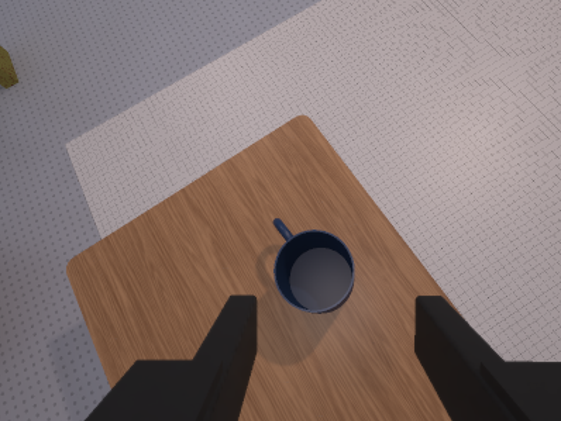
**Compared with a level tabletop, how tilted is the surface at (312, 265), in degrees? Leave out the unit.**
0

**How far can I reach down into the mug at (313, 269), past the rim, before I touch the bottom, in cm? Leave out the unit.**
8.2

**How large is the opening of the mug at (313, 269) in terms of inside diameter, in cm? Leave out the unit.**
7.7

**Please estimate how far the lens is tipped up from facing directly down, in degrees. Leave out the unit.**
19

